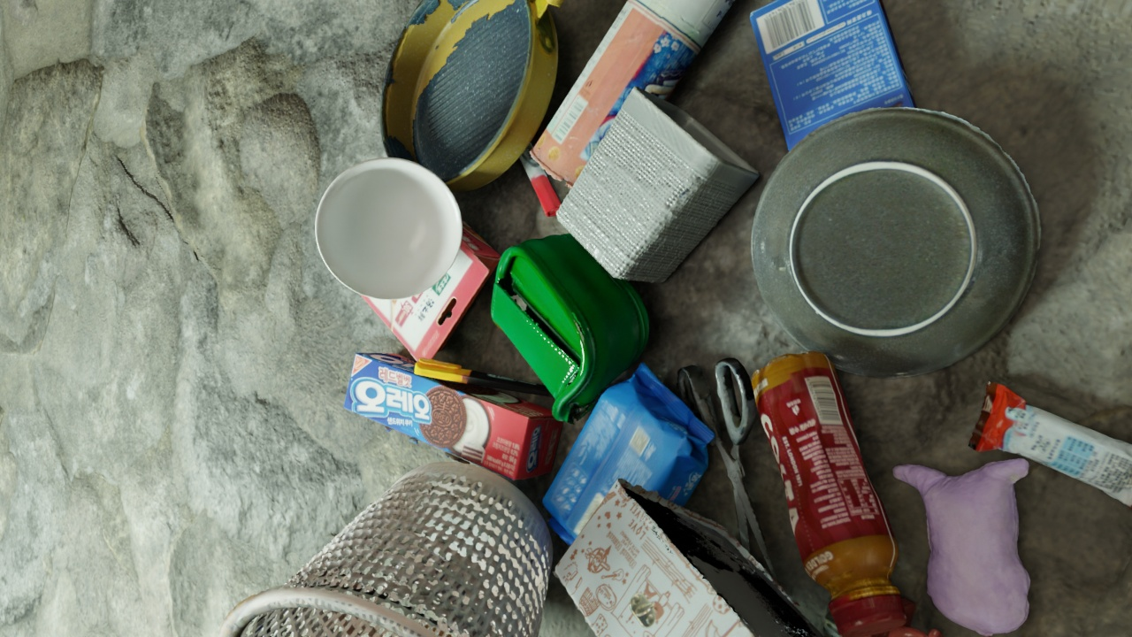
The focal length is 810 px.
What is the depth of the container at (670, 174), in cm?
60.4
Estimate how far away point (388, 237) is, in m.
0.661
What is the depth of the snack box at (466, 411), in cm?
72.1
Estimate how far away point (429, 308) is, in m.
0.723
